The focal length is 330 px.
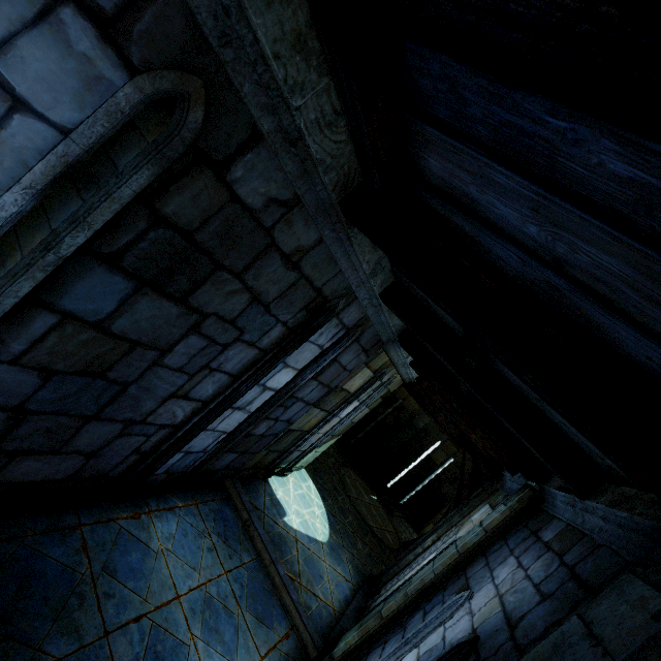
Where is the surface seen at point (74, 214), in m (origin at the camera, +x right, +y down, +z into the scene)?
(-1.42, -0.65, 1.84)

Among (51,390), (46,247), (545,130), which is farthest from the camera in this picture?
(51,390)

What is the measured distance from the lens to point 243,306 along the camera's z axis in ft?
10.3

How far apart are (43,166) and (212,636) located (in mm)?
4878

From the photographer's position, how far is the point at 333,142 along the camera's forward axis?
2271 millimetres

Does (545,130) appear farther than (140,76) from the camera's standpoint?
No

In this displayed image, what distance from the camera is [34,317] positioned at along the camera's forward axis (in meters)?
2.07

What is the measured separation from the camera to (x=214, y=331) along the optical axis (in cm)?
312

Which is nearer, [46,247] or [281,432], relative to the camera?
[46,247]

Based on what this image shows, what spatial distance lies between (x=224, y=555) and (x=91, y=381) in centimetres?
362

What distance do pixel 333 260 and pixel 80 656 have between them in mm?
4127

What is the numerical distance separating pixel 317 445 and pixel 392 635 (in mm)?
4471

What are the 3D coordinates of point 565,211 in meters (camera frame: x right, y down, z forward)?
(0.89, -0.45, 1.26)

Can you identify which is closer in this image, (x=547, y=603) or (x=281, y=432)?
(x=547, y=603)

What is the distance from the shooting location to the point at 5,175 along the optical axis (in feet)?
5.05

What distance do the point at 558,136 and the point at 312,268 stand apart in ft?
8.00

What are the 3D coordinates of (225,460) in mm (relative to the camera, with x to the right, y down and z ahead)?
(-1740, 2151, 5484)

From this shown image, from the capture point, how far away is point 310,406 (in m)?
6.08

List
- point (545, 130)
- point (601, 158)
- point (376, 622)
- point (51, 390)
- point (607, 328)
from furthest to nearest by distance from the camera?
1. point (376, 622)
2. point (51, 390)
3. point (607, 328)
4. point (545, 130)
5. point (601, 158)

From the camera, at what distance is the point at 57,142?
1.57 meters

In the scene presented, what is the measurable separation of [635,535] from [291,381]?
3.75m

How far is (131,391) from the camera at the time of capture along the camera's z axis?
3041 millimetres

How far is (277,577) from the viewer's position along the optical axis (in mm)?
5316
